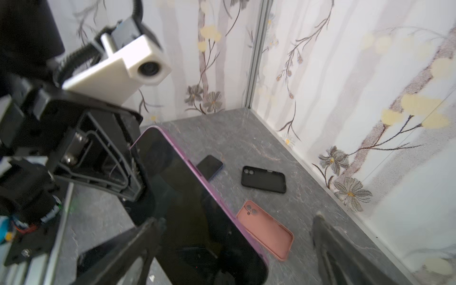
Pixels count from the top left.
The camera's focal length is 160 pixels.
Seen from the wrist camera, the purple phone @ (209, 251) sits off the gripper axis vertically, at 0.043 meters down.
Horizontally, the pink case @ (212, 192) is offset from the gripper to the left.
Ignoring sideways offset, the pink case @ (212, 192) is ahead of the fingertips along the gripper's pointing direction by 0.034 meters.
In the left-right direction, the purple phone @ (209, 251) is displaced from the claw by 0.017 meters to the left.
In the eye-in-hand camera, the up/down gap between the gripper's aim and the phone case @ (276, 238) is 0.318 meters down.
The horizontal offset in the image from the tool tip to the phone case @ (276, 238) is 0.112 meters to the right.
